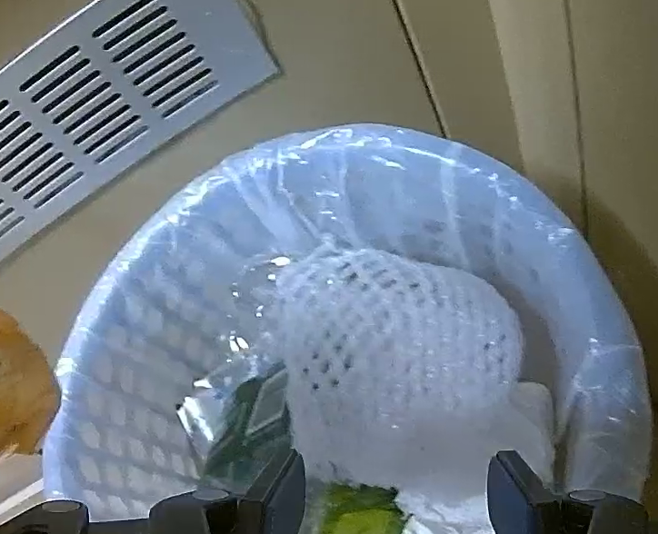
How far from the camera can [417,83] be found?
330 mm

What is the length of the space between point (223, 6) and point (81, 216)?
0.402 ft

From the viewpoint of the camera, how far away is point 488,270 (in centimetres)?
28.2

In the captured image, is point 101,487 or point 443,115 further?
point 443,115

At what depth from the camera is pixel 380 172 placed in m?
0.291

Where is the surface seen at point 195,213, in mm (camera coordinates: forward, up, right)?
(313, 25, -62)

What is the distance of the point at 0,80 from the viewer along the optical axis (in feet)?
0.792

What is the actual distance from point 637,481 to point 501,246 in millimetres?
112

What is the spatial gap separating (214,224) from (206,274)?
0.026m

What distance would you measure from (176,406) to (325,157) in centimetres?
14.5

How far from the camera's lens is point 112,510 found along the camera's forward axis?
281 mm

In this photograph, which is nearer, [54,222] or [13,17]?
[13,17]

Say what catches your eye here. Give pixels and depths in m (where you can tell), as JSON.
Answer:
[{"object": "white foam net", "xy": [397, 347]}, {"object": "grey vent grille", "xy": [52, 128], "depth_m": 0.270}, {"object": "white bin", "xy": [144, 330], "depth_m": 0.319}]

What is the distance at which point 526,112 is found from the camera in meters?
0.353

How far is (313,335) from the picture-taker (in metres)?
0.252

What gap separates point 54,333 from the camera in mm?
365

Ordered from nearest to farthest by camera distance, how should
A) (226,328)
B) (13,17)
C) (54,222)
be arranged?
(13,17), (54,222), (226,328)

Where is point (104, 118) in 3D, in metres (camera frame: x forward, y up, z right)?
(0.277, 0.064, -0.097)
